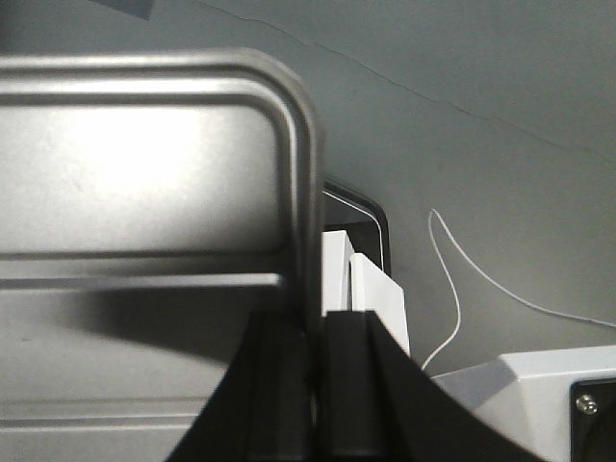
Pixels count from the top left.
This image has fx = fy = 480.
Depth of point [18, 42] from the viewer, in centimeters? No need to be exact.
Around 110 centimeters.
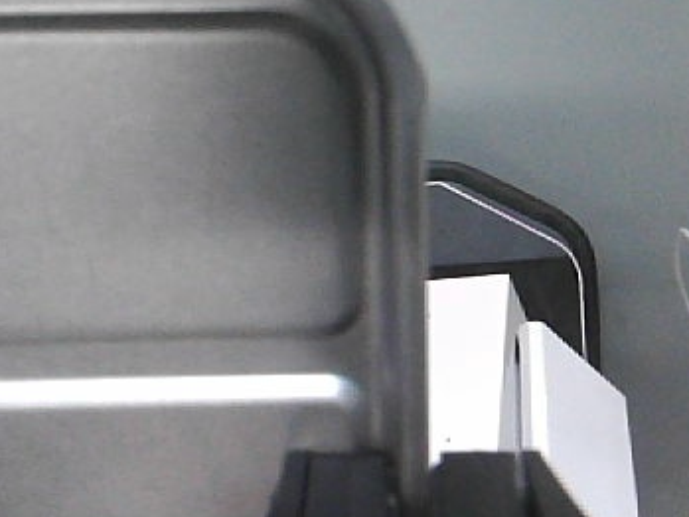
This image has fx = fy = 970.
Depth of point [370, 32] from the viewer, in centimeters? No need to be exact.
Around 12 centimeters.
